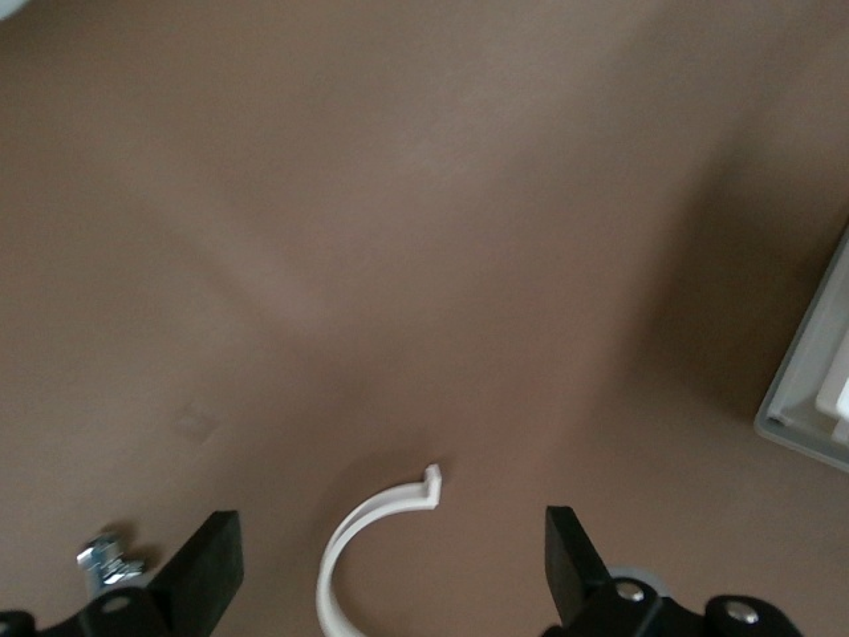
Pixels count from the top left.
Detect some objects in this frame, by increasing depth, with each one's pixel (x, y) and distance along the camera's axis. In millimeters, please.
- shiny metal part: [101, 560]; 389 mm
- white curved plastic hook: [425, 495]; 420 mm
- gray plastic tray: [788, 416]; 450 mm

